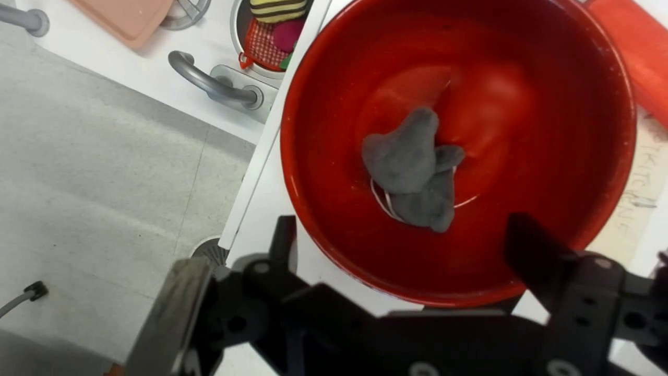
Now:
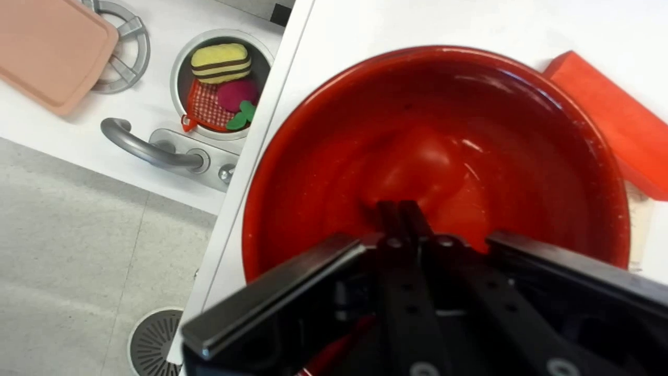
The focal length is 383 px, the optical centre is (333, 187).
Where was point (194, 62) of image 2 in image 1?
[252, 1]
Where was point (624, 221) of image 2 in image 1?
[629, 147]
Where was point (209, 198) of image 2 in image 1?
[261, 133]
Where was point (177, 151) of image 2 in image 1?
[234, 86]
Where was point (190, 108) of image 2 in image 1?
[247, 47]
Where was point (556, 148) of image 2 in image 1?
[572, 76]
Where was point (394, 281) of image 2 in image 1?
on the gripper
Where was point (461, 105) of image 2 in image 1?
[487, 33]
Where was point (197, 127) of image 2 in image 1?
[253, 65]
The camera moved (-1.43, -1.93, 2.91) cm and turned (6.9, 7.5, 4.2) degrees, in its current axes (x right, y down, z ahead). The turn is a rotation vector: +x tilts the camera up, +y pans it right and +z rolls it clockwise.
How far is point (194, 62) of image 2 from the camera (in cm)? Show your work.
Match in image 1: (252, 1)
Lens distortion: small
With the camera's turn undone = (252, 1) rotated by (-6.9, -7.5, -4.2) degrees = (191, 57)
Disparity in y = 57 - 62 = -5 px, too small to triangulate
Estimated depth ~ 57.3 cm
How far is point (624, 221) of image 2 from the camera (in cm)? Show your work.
Match in image 1: (629, 147)
Lens distortion: small
With the camera's turn undone = (629, 147) rotated by (-6.9, -7.5, -4.2) degrees = (552, 177)
Disparity in x = 552 - 624 = -72 px
Pixels from centre = 552 - 333 = 219 px
Depth = (focal length * move right - pixels from centre * move ahead) / disparity = (383 * (-1.43) - 219 * 2.91) / (-72) = (-547.69 - 637.29) / (-72) = -1184.98 / (-72) = 16.5 cm
